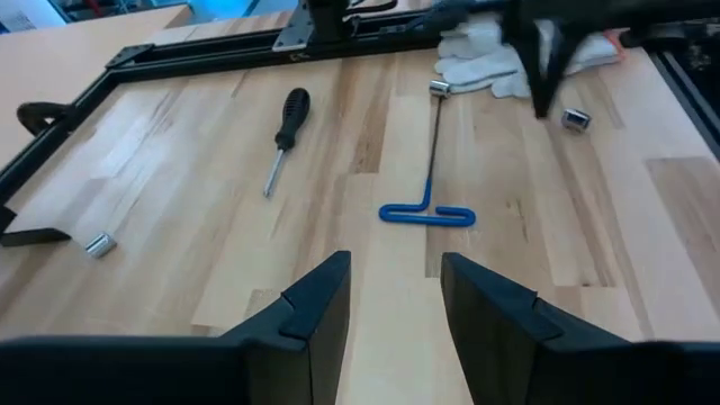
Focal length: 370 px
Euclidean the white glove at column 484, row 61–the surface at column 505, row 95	5.5 centimetres.
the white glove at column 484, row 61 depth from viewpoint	41.4 centimetres.
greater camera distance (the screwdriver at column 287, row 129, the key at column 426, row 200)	The screwdriver.
